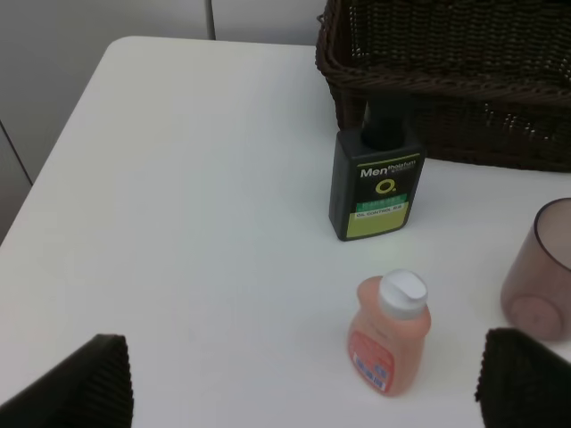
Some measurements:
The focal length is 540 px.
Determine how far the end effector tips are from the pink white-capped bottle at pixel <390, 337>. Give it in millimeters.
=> 271 millimeters
